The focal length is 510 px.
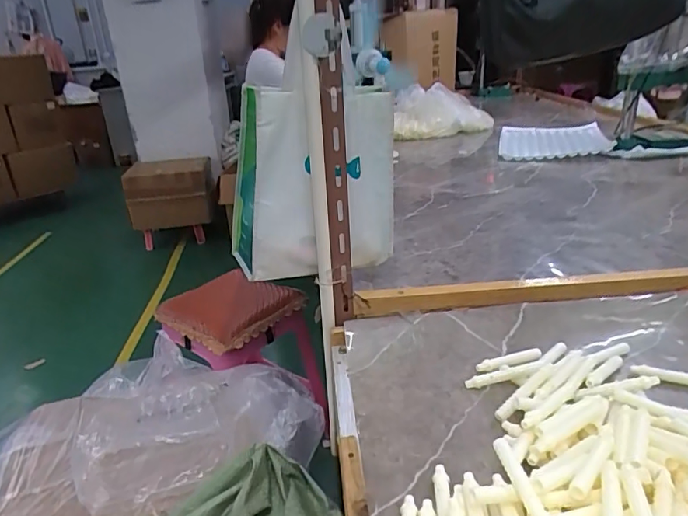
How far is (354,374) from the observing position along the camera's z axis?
696 mm

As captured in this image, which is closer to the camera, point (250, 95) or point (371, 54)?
point (250, 95)

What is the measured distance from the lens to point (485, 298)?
2.557 ft

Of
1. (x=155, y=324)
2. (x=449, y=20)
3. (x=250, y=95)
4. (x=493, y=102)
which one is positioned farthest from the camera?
(x=493, y=102)

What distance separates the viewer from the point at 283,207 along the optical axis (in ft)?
2.322

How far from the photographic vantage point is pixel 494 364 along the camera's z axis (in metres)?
0.682

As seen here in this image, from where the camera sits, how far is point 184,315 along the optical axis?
127.7 centimetres

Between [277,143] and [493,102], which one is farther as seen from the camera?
[493,102]

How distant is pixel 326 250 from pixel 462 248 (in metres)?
0.338

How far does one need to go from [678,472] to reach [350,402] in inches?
13.13

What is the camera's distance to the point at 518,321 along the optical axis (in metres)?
0.757

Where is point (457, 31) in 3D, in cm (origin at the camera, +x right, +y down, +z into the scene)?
(48.0, -96.4, 218.9)

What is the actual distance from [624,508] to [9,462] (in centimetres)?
91.6

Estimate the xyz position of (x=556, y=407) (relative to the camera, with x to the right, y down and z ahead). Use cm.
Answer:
(23.5, 16.7, 57.9)

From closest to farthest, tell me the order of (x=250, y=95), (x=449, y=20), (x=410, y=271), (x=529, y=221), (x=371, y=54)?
(x=250, y=95) < (x=410, y=271) < (x=529, y=221) < (x=371, y=54) < (x=449, y=20)

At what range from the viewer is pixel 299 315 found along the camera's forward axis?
1262 mm

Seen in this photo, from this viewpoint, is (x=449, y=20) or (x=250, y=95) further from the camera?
(x=449, y=20)

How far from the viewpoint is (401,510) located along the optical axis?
19.24 inches

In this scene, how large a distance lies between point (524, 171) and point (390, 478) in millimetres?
1088

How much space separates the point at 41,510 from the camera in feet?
2.521

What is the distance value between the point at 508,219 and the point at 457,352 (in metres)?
0.455

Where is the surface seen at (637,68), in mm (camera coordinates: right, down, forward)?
(742, -480, 1330)

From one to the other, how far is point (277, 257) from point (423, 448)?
1.061ft
